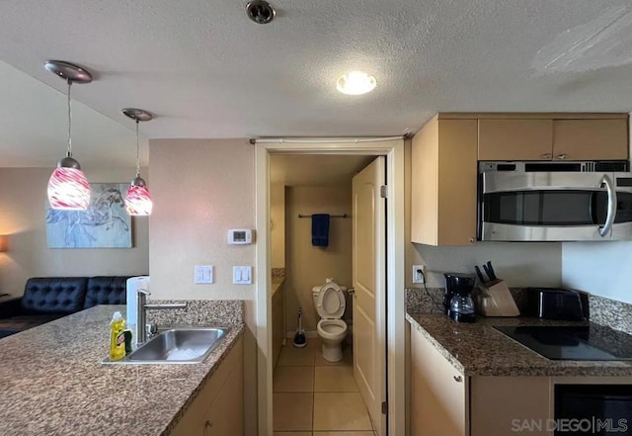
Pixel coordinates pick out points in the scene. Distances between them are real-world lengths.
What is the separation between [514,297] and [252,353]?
5.70 ft

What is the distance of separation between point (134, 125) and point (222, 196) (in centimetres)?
63

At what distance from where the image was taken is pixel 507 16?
31.7 inches

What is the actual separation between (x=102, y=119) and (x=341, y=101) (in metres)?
1.82

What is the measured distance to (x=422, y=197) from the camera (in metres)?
1.72

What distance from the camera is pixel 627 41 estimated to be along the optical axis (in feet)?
2.99

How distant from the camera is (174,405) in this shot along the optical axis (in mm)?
994

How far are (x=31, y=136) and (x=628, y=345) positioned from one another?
4332 millimetres

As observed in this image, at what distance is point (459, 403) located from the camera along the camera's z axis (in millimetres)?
1236

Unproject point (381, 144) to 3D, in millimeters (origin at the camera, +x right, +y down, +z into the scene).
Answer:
(429, -477, 1889)

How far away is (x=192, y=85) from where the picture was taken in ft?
3.93

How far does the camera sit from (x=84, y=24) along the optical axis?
32.5 inches

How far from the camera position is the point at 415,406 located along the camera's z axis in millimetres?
1797

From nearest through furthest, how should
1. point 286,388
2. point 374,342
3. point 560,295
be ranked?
point 560,295 → point 374,342 → point 286,388

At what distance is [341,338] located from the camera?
10.3 feet

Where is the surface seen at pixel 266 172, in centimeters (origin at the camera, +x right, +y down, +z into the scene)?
(-33, -30, 190)

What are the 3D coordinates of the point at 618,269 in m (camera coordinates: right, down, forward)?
(1.63, 0.28, 1.55)

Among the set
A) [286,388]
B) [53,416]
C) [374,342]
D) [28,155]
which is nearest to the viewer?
[53,416]

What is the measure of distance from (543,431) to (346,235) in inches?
112

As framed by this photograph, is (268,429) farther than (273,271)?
No

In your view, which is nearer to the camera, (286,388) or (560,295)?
(560,295)

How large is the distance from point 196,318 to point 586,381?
2.00 metres
